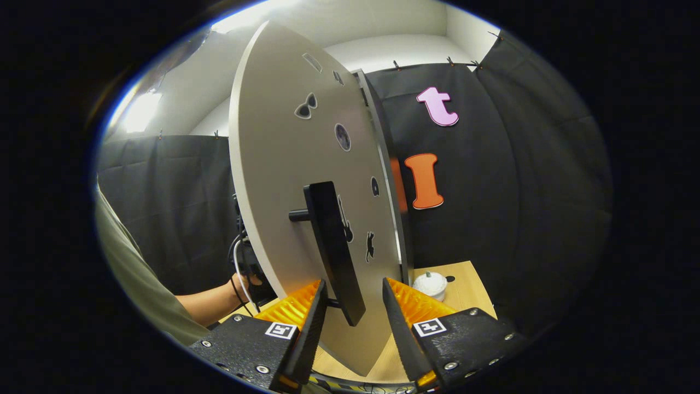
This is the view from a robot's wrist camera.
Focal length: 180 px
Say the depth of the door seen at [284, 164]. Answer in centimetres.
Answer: About 6.3 cm.
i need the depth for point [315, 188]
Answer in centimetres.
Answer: Approximately 5.4 cm.
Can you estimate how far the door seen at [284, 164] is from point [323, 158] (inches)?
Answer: About 1.1 in apart.
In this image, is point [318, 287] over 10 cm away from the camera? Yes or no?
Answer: No.
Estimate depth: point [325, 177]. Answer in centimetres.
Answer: Its depth is about 8.6 cm.
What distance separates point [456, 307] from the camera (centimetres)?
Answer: I'd say 17.8 cm.
